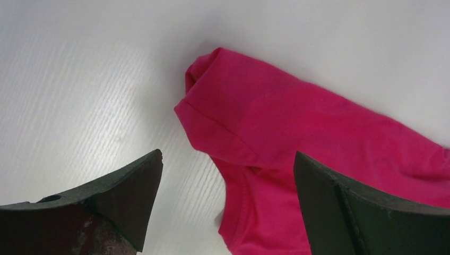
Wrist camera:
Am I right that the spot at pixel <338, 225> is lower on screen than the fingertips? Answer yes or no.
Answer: yes
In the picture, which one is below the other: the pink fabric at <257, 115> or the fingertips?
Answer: the fingertips
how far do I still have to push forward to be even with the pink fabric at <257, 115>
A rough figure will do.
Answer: 9 cm
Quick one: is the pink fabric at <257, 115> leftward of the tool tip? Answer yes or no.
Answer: no
